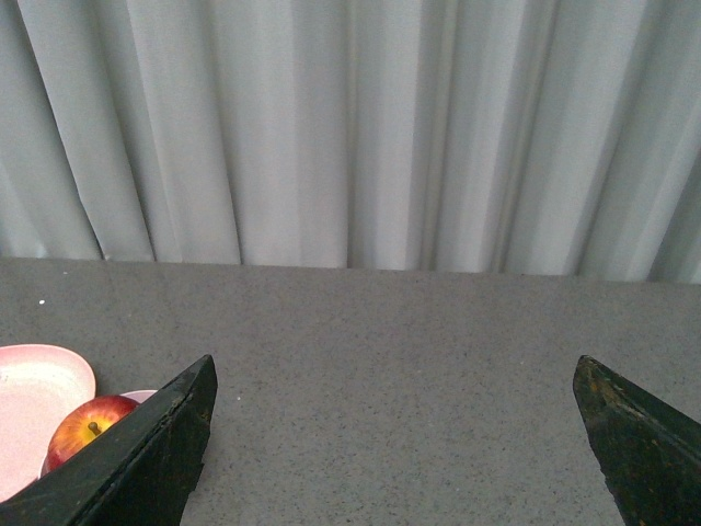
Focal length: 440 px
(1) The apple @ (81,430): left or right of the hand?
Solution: left
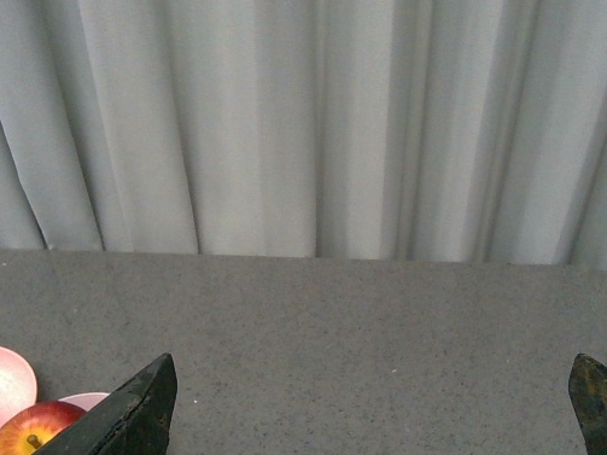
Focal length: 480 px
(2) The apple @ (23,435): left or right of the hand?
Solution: left
